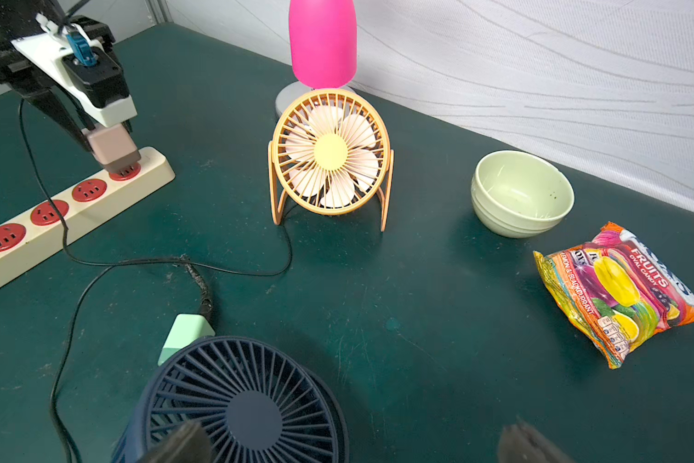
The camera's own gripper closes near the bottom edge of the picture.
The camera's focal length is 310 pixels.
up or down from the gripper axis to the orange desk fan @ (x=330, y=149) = up
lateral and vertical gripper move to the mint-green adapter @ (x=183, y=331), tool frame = 0.15 m left / 0.09 m down
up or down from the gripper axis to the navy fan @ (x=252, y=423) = down
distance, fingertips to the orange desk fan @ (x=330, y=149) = 0.31 m
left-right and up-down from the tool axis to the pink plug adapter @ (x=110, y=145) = 0.28 m left / 0.05 m up
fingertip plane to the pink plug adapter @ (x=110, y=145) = 0.31 m
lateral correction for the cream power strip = 0.35 m left
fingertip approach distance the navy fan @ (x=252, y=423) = 0.07 m
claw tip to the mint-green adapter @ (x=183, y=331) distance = 0.24 m
